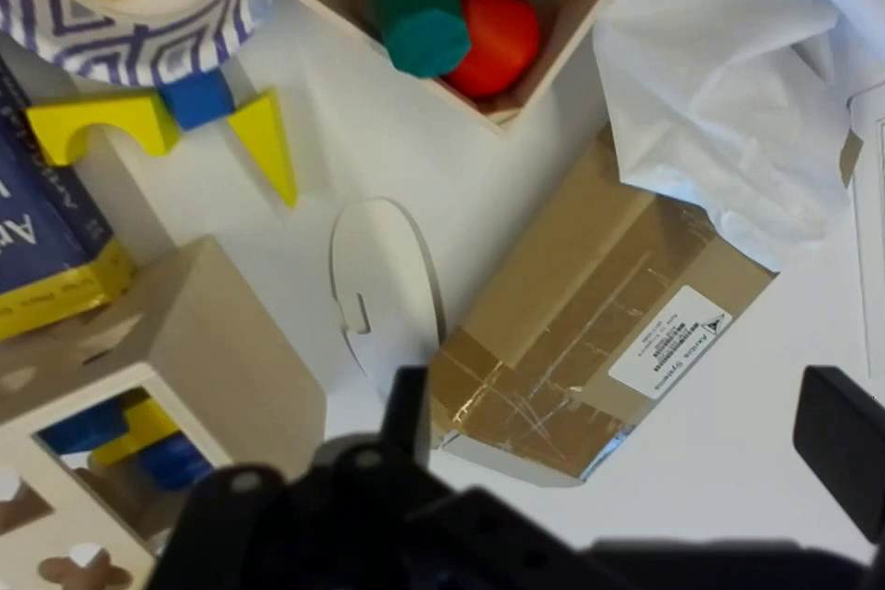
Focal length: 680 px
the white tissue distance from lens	0.36 m
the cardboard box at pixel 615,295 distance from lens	0.41 m
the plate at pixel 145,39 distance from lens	0.34 m
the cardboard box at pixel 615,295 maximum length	0.22 m
